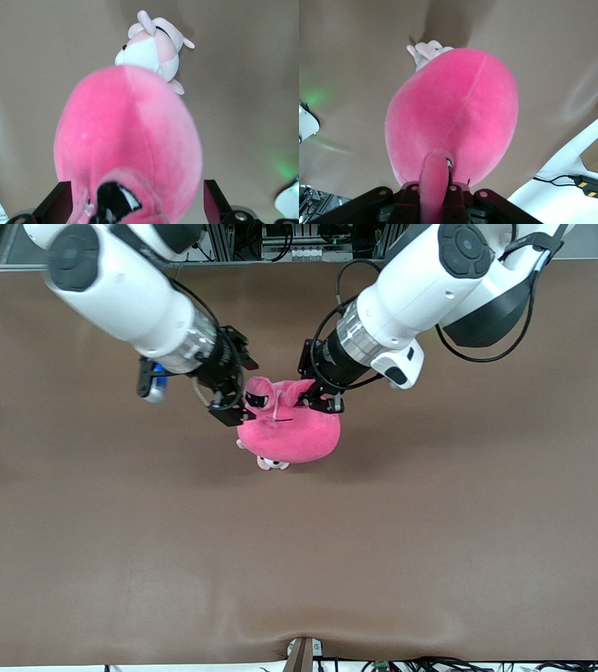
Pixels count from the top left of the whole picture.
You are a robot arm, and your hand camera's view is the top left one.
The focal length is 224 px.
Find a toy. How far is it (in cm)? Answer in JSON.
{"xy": [128, 135], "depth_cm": 15.7}
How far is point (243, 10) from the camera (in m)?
0.50
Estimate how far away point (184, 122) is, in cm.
19.2
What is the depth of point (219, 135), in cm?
64.9
